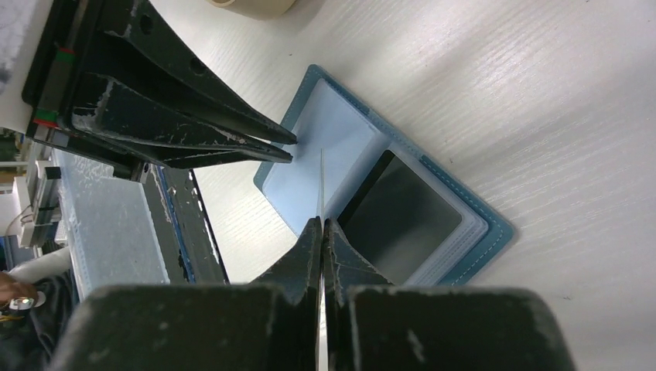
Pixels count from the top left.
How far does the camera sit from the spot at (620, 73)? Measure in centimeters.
12.5 cm

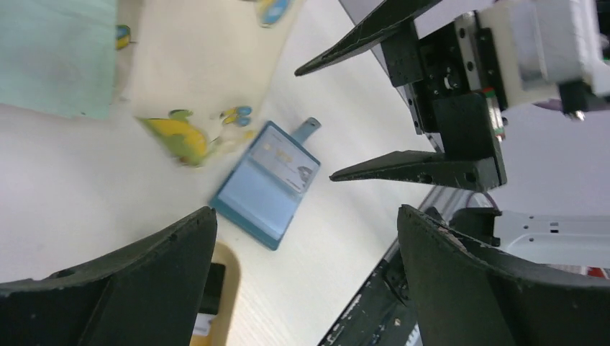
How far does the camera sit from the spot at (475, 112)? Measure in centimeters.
19.1 cm

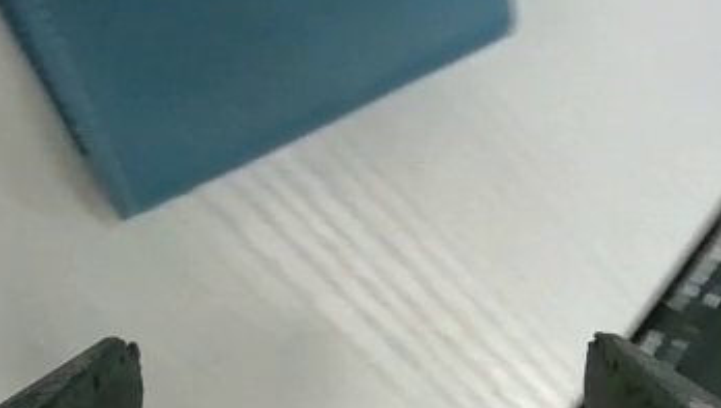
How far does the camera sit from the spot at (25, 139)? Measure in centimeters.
20.1 cm

